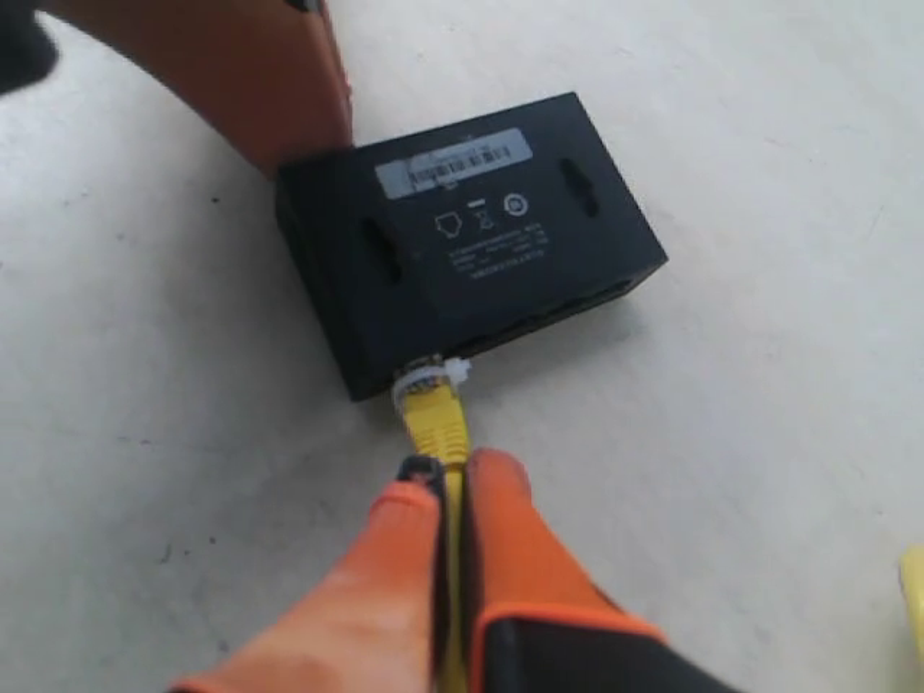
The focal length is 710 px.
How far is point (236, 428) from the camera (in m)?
0.158
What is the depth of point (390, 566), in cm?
8.1
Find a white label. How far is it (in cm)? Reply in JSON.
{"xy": [451, 165], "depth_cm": 16.9}
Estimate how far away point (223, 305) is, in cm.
16.7
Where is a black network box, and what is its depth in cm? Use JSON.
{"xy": [454, 238], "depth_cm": 16.2}
